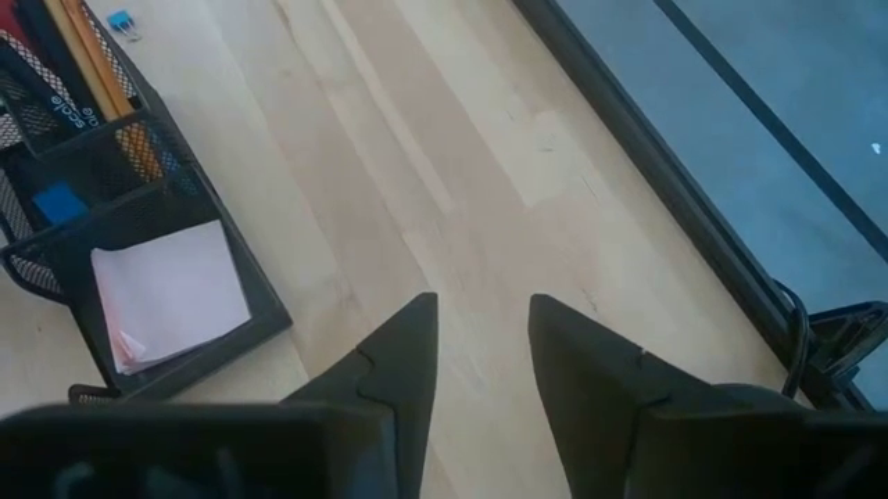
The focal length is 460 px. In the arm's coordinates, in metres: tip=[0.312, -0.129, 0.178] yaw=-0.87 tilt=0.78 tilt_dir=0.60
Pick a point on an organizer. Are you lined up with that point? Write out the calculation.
Organizer: pixel (125, 164)
Spot straight below the gripper: (432, 398)
Error right in the picture ~ -0.174 m
Error up in the picture ~ 0.113 m
Picture right, in the arm's axes = (cos(yaw), sin(yaw)) = (cos(-0.87), sin(-0.87)) = (0.645, -0.764)
Picture up, in the arm's axes = (-sin(yaw), cos(yaw)) = (0.764, 0.645)
Move = error right * picture right + error up * picture up = -0.174 * (0.645, -0.764) + 0.113 * (0.764, 0.645) = (-0.026, 0.206) m
Goal = tip + move = (0.312, -0.129) + (-0.026, 0.206) = (0.286, 0.077) m
Length of the move = sqrt((-0.026)**2 + 0.206**2) = 0.208 m
Lined up (within 0.02 m)? 0.208 >= 0.02, so no
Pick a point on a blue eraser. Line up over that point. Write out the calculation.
Blue eraser: pixel (57, 201)
Spot straight below the gripper: (432, 398)
Error right in the picture ~ -0.225 m
Error up in the picture ~ 0.104 m
Picture right, in the arm's axes = (cos(yaw), sin(yaw)) = (cos(-0.87), sin(-0.87)) = (0.645, -0.764)
Picture up, in the arm's axes = (-sin(yaw), cos(yaw)) = (0.764, 0.645)
Move = error right * picture right + error up * picture up = -0.225 * (0.645, -0.764) + 0.104 * (0.764, 0.645) = (-0.066, 0.239) m
Goal = tip + move = (0.312, -0.129) + (-0.066, 0.239) = (0.246, 0.110) m
Length of the move = sqrt((-0.066)**2 + 0.239**2) = 0.248 m
Lined up to begin with (within 0.02 m)? 0.248 >= 0.02, so no
